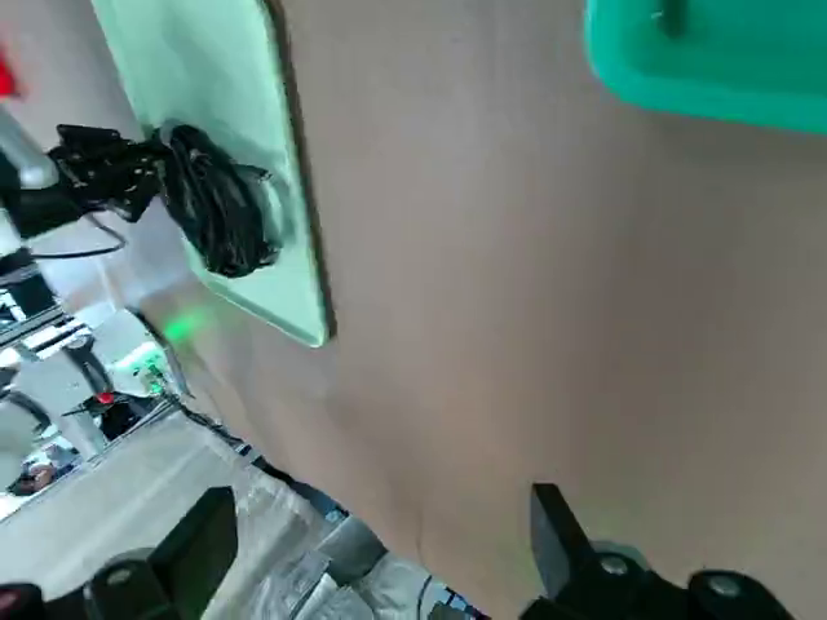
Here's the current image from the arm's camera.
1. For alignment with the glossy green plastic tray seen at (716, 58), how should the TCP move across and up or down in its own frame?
14.2 centimetres right, 15.9 centimetres up
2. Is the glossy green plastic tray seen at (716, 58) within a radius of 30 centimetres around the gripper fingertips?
yes
